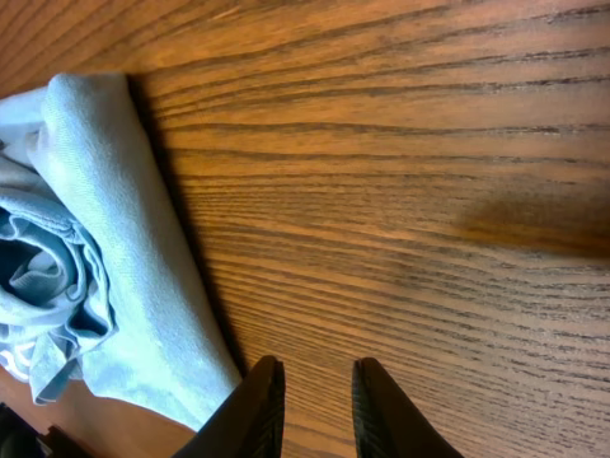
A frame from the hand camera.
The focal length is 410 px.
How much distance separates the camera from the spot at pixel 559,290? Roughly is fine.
10 cm.
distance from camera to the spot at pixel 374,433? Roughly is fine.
7 cm.
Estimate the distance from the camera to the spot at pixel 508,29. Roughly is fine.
9 cm.
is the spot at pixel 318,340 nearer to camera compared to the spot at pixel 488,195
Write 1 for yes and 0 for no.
0
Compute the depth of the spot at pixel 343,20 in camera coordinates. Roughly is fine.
11 cm.
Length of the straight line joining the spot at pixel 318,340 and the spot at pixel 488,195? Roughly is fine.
9 cm.
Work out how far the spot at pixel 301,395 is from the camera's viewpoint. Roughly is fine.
18 cm.
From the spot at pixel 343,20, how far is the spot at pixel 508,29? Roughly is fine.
4 cm.
